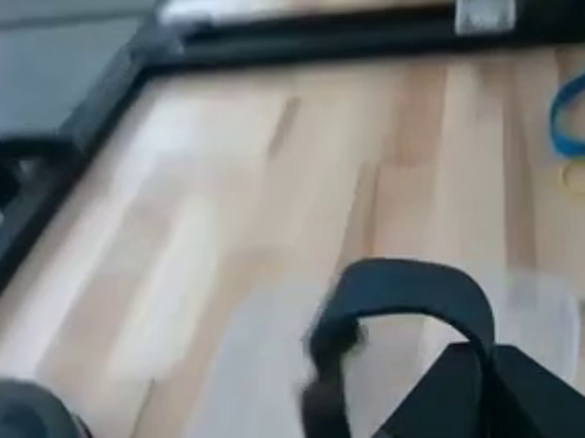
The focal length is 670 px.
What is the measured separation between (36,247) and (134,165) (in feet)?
0.31

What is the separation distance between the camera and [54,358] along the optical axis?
40.5 cm

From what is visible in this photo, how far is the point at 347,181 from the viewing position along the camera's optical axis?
0.46 metres

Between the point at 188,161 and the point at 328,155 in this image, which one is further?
the point at 188,161

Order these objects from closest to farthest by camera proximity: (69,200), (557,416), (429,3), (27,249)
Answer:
1. (557,416)
2. (27,249)
3. (69,200)
4. (429,3)

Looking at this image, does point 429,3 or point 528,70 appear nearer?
point 528,70

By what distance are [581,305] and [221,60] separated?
0.40 metres

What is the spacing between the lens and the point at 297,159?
496 millimetres

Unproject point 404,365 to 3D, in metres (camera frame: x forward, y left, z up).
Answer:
(0.335, -0.058, -0.075)

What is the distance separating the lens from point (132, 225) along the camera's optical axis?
483 millimetres

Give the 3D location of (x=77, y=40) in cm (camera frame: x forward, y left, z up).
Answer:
(300.5, 85.8, 73.2)

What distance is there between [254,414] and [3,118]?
2.53 meters

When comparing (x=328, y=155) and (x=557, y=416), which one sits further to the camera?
(x=328, y=155)

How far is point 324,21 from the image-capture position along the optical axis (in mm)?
619

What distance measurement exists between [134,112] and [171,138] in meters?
0.07

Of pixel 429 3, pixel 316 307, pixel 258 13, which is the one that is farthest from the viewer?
pixel 258 13

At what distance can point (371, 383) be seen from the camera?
33.2cm

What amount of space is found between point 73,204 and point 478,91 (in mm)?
311

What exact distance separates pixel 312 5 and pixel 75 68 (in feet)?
7.66

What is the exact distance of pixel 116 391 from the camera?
374 millimetres

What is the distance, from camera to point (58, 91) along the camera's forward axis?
2.68 m

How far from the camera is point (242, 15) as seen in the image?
66.9 cm

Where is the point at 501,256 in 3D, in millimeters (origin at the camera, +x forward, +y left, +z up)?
(372, -121, -21)
